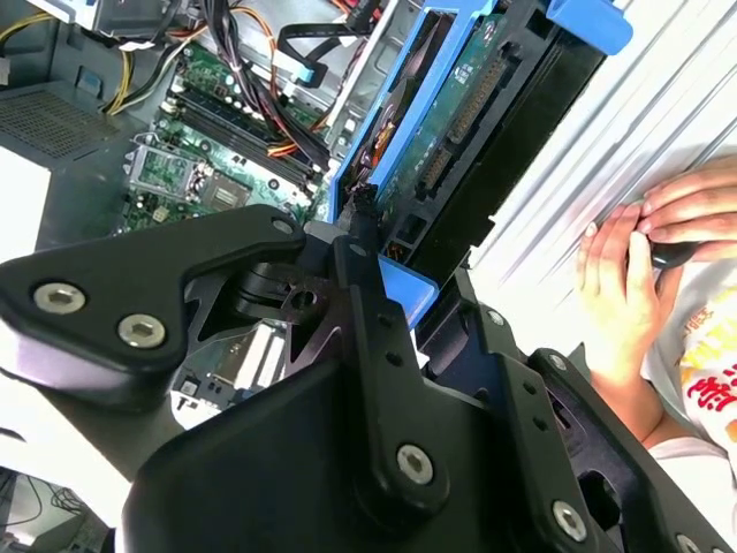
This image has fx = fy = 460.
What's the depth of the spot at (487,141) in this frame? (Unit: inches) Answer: 4.6 in
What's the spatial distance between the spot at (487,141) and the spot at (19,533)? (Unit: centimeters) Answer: 291.4 cm
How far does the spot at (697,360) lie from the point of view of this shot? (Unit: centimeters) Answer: 59.0 cm
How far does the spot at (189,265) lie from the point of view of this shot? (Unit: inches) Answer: 3.3 in
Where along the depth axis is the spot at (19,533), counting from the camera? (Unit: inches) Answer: 84.3 in
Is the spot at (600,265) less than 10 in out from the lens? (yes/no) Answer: no
